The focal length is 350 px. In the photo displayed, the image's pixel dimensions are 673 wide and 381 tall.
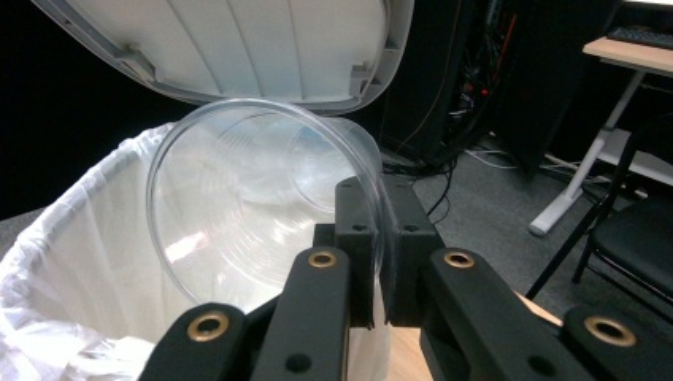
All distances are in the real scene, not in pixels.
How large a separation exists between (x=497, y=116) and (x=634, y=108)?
63.5 cm

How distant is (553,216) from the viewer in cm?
151.5

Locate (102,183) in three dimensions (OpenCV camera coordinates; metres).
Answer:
(-0.151, -0.004, 0.222)

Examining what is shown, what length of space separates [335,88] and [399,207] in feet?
0.597

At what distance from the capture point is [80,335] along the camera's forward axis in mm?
136

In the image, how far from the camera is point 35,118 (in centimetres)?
101.3

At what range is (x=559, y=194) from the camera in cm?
172.5

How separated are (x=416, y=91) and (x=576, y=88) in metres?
0.604

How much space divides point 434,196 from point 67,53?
1.502 metres

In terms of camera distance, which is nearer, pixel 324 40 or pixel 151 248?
pixel 324 40

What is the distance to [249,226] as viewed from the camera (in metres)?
0.168

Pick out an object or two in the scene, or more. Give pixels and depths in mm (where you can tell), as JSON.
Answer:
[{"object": "bag", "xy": [72, 262], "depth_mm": 196}, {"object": "lid", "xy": [237, 40], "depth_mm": 212}, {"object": "desk leg", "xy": [575, 181], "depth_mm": 1592}, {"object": "clear plastic cup", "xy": [254, 197]}]

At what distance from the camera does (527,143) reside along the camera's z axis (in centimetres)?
163.5

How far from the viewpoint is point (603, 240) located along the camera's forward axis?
823 mm

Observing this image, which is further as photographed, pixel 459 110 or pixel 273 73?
pixel 459 110

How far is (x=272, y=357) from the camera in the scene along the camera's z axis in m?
0.048

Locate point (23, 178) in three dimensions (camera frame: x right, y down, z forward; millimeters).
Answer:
(-973, -36, 1065)

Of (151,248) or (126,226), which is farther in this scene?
(151,248)
